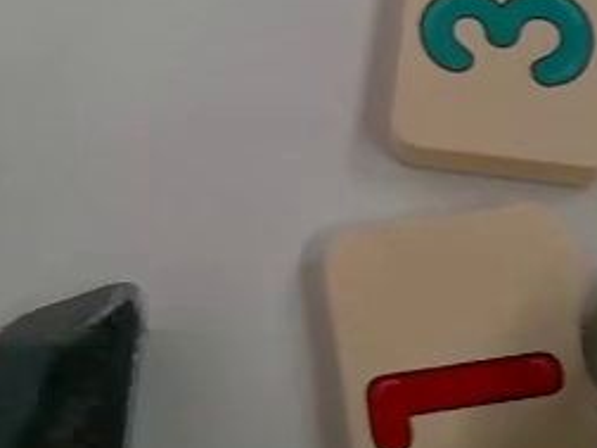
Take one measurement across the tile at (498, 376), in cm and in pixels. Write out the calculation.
Real span ≈ 2.5 cm
Edge pixels: (344, 400), (583, 363)
Span in the image = √((583 − 344)² + (400 − 363)²) = 242 px
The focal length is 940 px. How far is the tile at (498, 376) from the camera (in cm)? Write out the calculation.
Depth = focal length × real span ÷ span in the image = 940 × 2.5 ÷ 242 = 9.7 cm
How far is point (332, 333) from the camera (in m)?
0.102
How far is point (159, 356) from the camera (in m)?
0.102
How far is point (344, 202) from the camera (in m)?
0.110
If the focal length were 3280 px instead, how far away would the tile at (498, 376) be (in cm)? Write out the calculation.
Depth = focal length × real span ÷ span in the image = 3280 × 2.5 ÷ 242 = 33.9 cm
